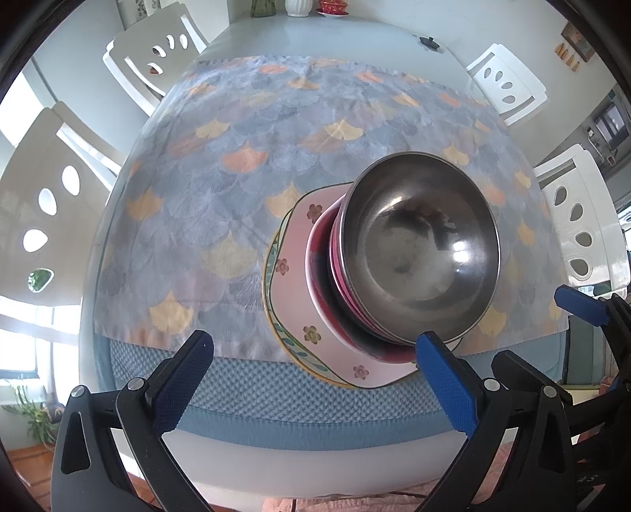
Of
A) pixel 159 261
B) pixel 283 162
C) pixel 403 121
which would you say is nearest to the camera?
pixel 159 261

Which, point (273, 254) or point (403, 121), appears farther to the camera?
point (403, 121)

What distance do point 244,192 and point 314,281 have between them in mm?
173

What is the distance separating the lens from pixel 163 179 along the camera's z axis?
26.2cm

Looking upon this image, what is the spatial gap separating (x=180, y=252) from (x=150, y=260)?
0.041 meters

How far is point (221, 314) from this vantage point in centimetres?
22.4

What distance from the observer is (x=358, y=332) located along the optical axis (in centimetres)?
13.7

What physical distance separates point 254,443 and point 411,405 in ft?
0.553

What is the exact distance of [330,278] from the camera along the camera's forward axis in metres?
0.142

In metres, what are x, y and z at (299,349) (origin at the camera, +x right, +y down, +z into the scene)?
(-0.011, 0.068, 0.184)

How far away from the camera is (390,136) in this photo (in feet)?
1.016

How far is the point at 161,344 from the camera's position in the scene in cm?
20.8

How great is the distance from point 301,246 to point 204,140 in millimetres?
227

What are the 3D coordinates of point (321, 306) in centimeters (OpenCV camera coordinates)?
(0.5, 2.4, 13.4)

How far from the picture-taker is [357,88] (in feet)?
1.143

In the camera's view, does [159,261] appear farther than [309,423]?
Yes

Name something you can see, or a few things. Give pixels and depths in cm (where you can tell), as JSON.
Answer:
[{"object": "quilted blue mat", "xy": [276, 402], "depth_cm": 20.4}, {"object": "fan-patterned cloth", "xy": [245, 158], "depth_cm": 27.8}, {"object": "steel bowl", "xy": [420, 246], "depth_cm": 15.6}, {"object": "squarish pink plate", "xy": [300, 225], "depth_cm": 20.6}, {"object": "glossy table", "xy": [355, 39]}]

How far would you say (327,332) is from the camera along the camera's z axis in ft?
0.608
